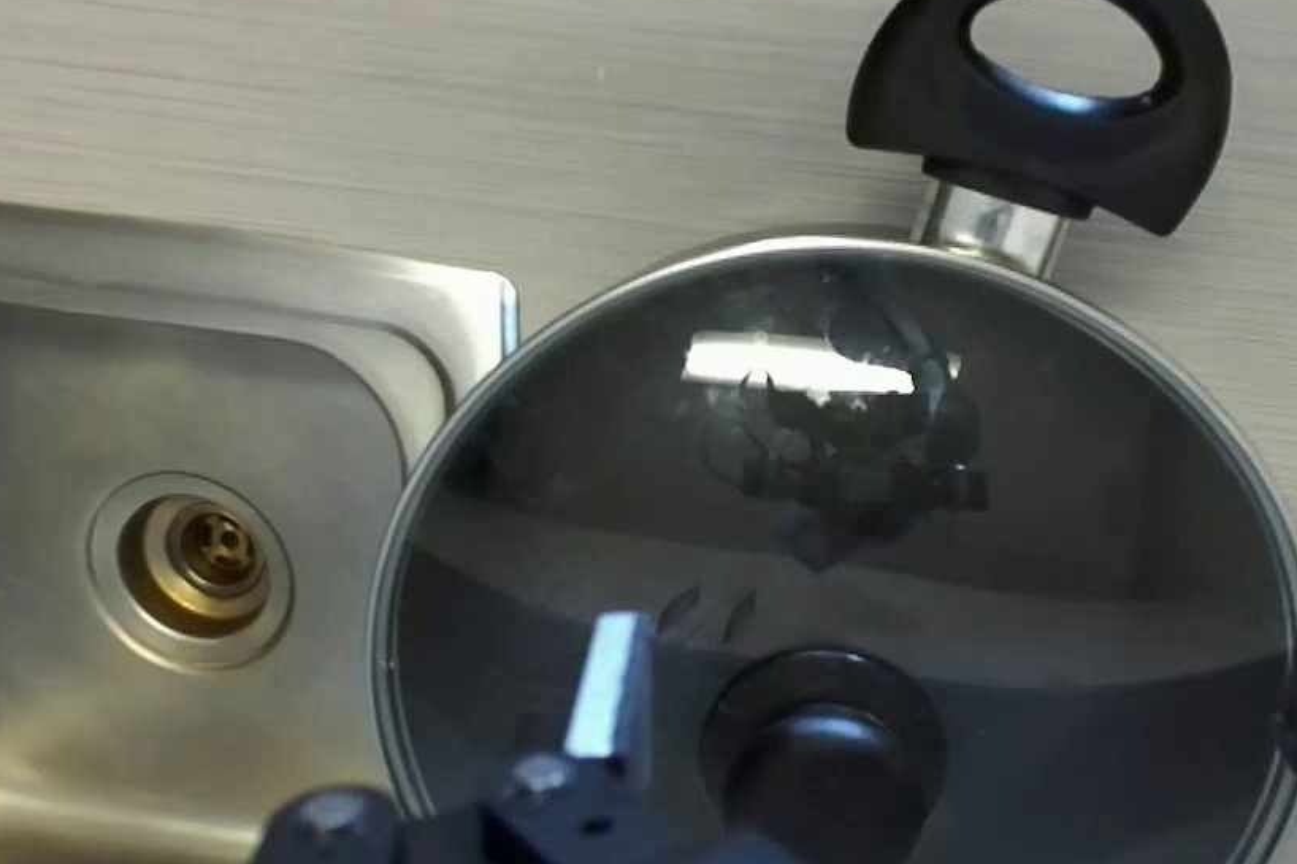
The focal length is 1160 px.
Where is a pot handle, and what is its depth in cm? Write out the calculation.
Location: (1064, 152)
Edges: (874, 39), (1229, 107)
Span in the image = √((1229 - 874)² + (107 - 39)²) = 361 px
Actual span ≈ 8.2 cm
Depth = focal length × actual span / span in the image = 1160 × 8.2 / 361 = 26.3 cm
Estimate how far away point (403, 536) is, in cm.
33.2
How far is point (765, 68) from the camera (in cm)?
37.9
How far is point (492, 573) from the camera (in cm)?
34.0
